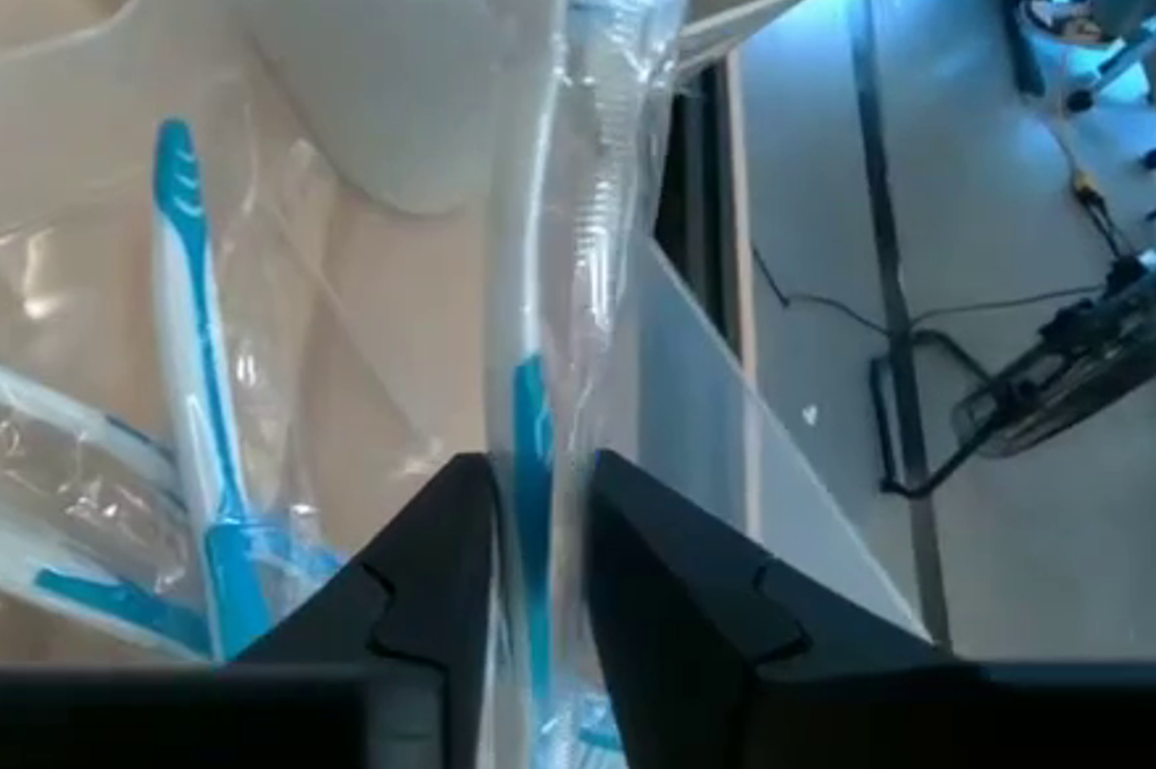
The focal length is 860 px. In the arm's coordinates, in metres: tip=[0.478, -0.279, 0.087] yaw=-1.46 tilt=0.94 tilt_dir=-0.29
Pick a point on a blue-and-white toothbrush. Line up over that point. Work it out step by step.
Blue-and-white toothbrush: at (188, 291)
Going straight down, the gripper lands at: (317, 588)
Error right in the image ≈ -0.041 m
Error up in the image ≈ 0.042 m
Image right, in the arm's axes = (cos(yaw), sin(yaw)) = (cos(-1.46), sin(-1.46)) = (0.111, -0.994)
Image up, in the arm's axes = (-sin(yaw), cos(yaw)) = (0.994, 0.111)
Move = error right × image right + error up × image up = -0.041 × (0.111, -0.994) + 0.042 × (0.994, 0.111) = (0.037, 0.045) m
Goal = tip + move = (0.478, -0.279) + (0.037, 0.045) = (0.515, -0.234) m
Distance to move = √(0.037² + 0.045²) = 0.058 m
Lined up to begin with (within 0.02 m)? 0.058 ≥ 0.02, so no
